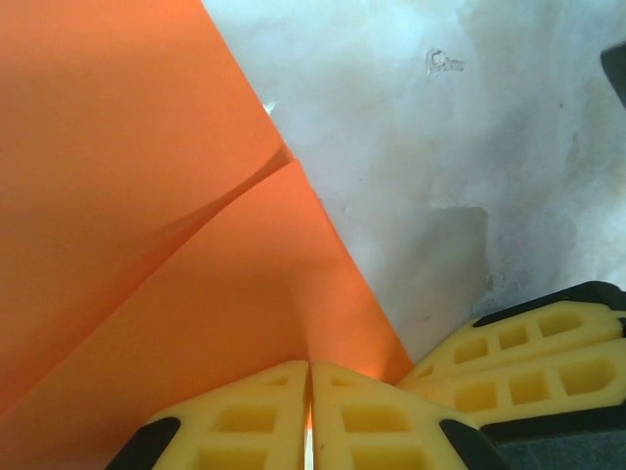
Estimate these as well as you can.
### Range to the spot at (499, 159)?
About 4.6 in.

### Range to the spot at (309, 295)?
About 3.5 in.

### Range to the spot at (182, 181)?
About 2.8 in.

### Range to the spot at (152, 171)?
About 2.7 in.

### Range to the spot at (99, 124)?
About 2.5 in.

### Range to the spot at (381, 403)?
About 2.8 in.

